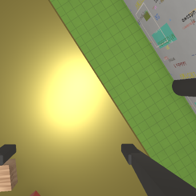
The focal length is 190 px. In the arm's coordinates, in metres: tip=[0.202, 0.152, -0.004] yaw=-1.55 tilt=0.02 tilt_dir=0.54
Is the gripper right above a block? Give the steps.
Block: at (1, 179)
Spot straight below the gripper: (74, 128)
Error right in the picture ≈ -0.085 m
Error up in the picture ≈ -0.056 m
Picture right, in the arm's axes = (cos(yaw), sin(yaw)) = (cos(-1.55), sin(-1.55)) = (0.021, -1.000)
Picture up, in the arm's axes = (-sin(yaw), cos(yaw)) = (1.000, 0.021)
Move = error right × picture right + error up × picture up = -0.085 × (0.021, -1.000) + (-0.056) × (1.000, 0.021) = (-0.058, 0.084) m
Target = tip + move = (0.202, 0.152) + (-0.058, 0.084) = (0.144, 0.236) m
Distance to move = √((-0.058)² + 0.084²) = 0.102 m
Lined up (within 0.02 m)? 0.102 ≥ 0.02, so no
